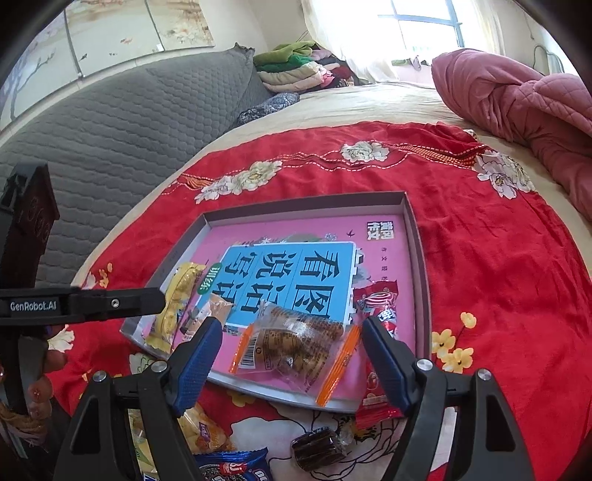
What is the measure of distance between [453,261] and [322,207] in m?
0.168

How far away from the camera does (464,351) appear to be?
0.414 feet

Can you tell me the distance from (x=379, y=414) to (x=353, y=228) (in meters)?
0.203

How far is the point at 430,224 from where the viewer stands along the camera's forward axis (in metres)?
0.213

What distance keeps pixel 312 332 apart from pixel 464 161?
38.0cm

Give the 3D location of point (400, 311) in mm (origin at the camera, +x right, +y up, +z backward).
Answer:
(87, -43, -167)

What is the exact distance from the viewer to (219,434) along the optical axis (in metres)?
0.127

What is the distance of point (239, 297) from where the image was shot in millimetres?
231

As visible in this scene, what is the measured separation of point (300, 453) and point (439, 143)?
0.471 m

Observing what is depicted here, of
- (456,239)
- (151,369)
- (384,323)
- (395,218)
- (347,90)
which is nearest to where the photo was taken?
(151,369)

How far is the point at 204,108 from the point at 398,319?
1.231 metres

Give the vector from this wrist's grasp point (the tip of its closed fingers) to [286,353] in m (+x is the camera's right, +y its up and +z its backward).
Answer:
(-0.006, -0.028, -0.017)

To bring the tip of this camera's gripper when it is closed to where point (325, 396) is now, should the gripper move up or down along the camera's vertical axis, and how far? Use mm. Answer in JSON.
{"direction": "down", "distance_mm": 51}

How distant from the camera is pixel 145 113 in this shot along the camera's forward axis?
63.5cm

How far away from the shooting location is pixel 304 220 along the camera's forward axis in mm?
294

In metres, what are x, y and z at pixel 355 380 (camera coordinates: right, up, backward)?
(0.043, -0.086, -0.140)

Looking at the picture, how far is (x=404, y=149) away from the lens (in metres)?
0.349

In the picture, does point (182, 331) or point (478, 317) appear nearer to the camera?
point (478, 317)

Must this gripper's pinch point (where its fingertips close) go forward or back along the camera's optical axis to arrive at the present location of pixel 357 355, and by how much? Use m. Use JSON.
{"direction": "forward", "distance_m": 0.025}

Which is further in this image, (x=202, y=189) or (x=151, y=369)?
(x=202, y=189)

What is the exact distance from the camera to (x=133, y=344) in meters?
0.202

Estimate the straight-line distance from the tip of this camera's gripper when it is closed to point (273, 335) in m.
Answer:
0.030

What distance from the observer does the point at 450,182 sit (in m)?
0.252

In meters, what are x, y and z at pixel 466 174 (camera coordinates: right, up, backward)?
(0.270, 0.133, -0.262)

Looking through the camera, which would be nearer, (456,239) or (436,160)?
(456,239)

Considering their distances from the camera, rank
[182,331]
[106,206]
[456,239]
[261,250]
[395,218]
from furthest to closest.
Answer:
[106,206]
[261,250]
[395,218]
[182,331]
[456,239]

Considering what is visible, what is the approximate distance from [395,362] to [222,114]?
132.8 centimetres
